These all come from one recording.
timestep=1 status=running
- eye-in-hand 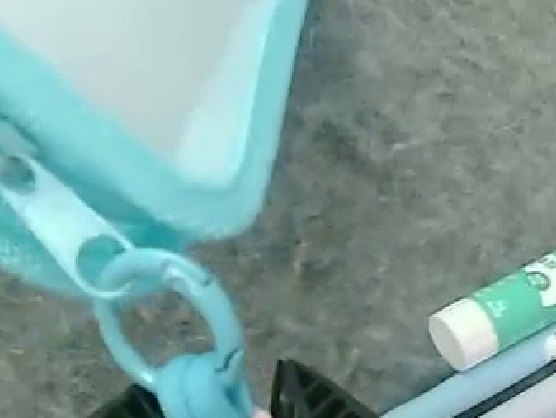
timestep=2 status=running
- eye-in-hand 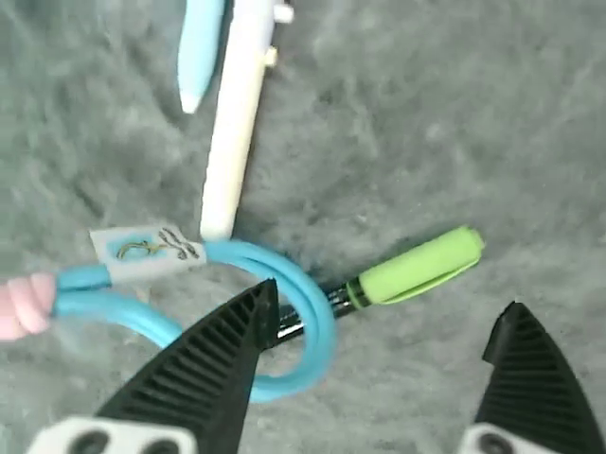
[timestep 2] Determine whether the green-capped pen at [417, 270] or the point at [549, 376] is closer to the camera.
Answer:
point at [549, 376]
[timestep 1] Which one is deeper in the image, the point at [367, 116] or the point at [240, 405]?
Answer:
point at [367, 116]
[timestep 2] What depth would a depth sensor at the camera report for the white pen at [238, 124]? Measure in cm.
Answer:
13.7
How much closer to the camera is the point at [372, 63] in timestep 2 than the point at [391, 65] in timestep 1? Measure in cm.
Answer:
14.1
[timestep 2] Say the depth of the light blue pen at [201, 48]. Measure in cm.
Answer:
13.2
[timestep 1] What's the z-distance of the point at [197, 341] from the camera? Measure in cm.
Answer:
22.8
